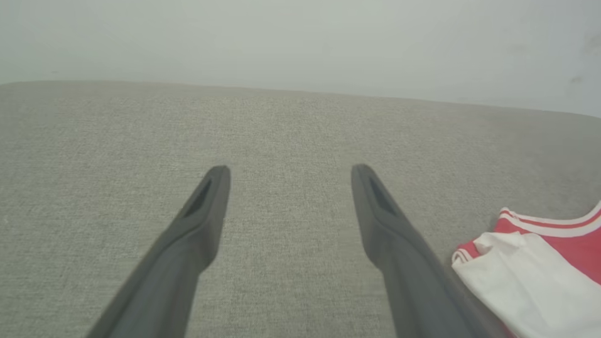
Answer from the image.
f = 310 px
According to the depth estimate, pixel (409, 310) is 6.3 cm from the camera.
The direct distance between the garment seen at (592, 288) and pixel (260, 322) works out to 22.7 cm.
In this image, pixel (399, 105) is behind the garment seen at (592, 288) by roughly 23.4 cm.
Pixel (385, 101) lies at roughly 44.7 cm from the camera.
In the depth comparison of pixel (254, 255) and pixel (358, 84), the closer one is pixel (254, 255).
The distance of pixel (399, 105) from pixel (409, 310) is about 41.3 cm.
